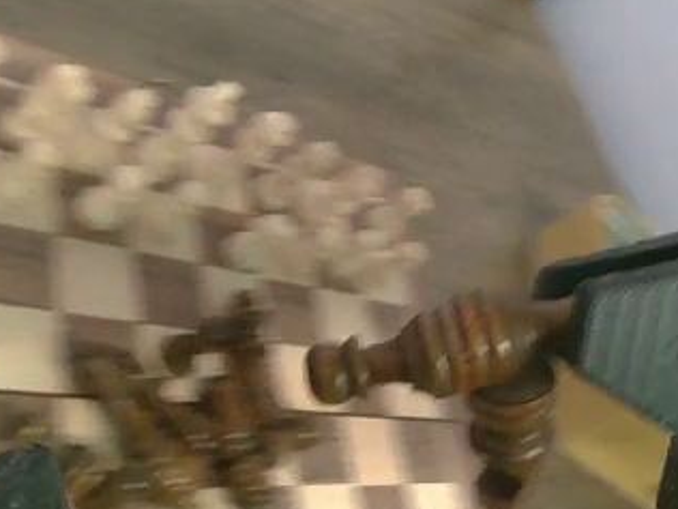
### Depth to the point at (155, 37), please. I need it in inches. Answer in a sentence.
In camera coordinates, the point at (155, 37) has a depth of 16.6 in.

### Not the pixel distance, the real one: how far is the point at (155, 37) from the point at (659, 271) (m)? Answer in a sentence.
The distance from the point at (155, 37) to the point at (659, 271) is 0.339 m.

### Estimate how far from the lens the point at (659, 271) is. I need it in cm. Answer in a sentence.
The z-distance from the camera to the point at (659, 271) is 13.7 cm.

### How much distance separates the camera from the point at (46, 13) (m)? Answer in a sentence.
The depth of the point at (46, 13) is 0.376 m.

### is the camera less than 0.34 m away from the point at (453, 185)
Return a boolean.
False

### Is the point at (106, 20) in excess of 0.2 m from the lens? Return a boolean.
True

